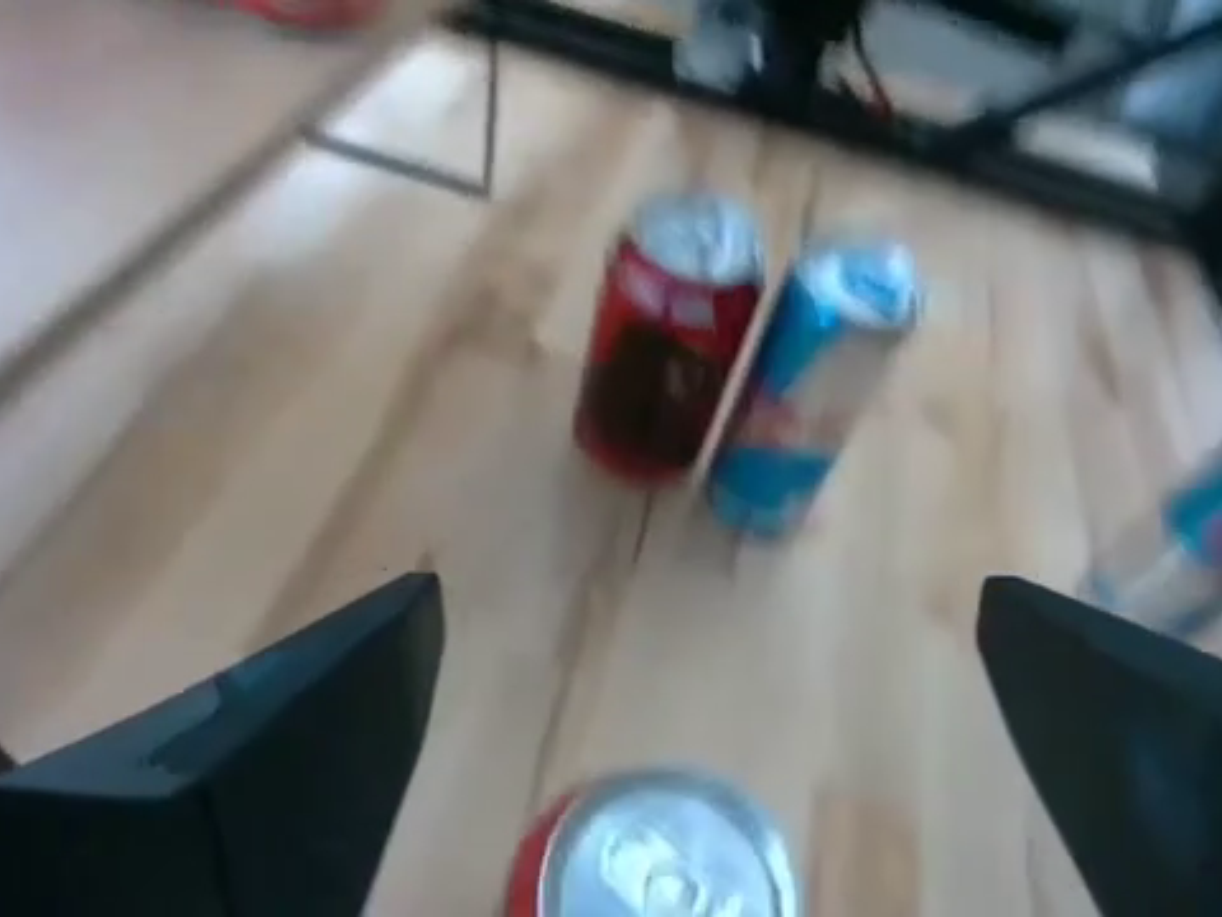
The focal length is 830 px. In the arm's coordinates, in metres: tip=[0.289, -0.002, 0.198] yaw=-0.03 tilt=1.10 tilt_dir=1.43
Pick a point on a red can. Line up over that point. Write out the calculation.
Red can: pixel (650, 862)
Where the gripper would land: (603, 830)
Gap right in the image ~ 0.009 m
Gap up in the image ~ -0.006 m
Image right, in the arm's axes = (cos(yaw), sin(yaw)) = (cos(-0.03), sin(-0.03)) = (1.000, -0.030)
Image up, in the arm's axes = (-sin(yaw), cos(yaw)) = (0.030, 1.000)
Move = gap right * image right + gap up * image up = 0.009 * (1.000, -0.030) + (-0.006) * (0.030, 1.000) = (0.009, -0.006) m
Target = tip + move = (0.289, -0.002) + (0.009, -0.006) = (0.298, -0.008) m
Length of the move = sqrt(0.009**2 + (-0.006)**2) = 0.011 m
Lined up already (within 0.02 m)? 0.011 < 0.02, so yes
